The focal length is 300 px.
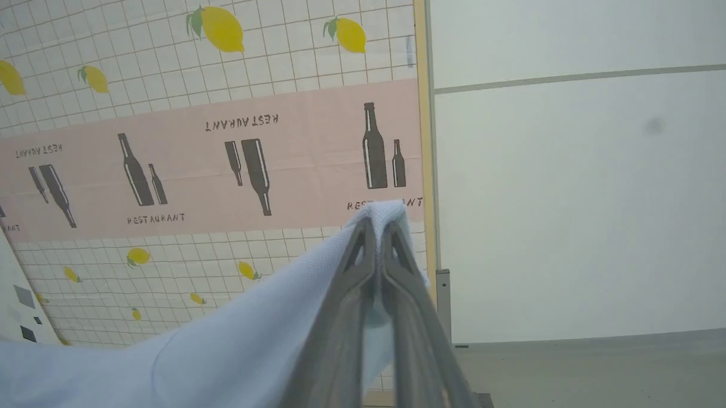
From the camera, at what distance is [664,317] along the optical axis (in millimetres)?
858

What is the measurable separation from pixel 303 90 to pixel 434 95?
305 mm

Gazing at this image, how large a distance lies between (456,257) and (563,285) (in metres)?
0.332

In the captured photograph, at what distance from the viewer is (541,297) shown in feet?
2.913

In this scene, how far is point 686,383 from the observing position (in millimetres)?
785

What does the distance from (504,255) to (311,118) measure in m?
0.662

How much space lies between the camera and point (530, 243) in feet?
2.737

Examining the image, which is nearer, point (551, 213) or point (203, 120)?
point (203, 120)

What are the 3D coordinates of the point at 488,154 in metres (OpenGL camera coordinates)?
(0.331, 0.129, -0.760)

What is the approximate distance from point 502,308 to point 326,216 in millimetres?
641

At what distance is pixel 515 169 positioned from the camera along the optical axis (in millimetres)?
767

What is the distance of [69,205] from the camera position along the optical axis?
784mm

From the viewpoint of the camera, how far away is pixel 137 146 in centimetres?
70.2

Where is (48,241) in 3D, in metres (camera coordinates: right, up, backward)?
(-0.912, -0.109, -0.837)

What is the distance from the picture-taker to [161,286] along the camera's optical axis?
2.746 ft

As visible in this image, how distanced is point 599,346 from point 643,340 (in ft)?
0.448

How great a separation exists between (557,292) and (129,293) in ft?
4.174

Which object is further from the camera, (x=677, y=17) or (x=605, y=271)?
(x=605, y=271)

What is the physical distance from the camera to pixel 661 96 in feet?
2.160

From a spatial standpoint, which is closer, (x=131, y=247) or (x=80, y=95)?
(x=80, y=95)

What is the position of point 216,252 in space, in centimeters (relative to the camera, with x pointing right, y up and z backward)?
(-38.0, -12.7, -77.4)
